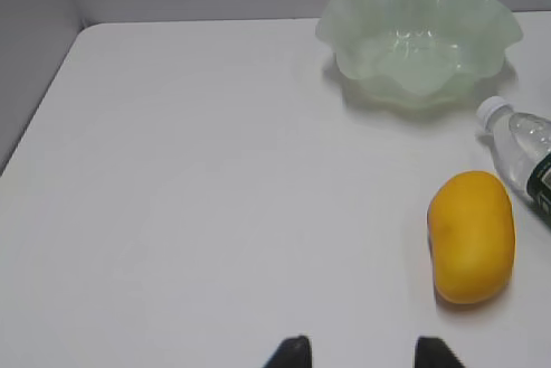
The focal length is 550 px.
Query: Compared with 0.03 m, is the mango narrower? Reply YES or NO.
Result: NO.
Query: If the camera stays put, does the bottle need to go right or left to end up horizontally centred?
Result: Left.
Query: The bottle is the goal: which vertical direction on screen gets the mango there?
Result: Up.
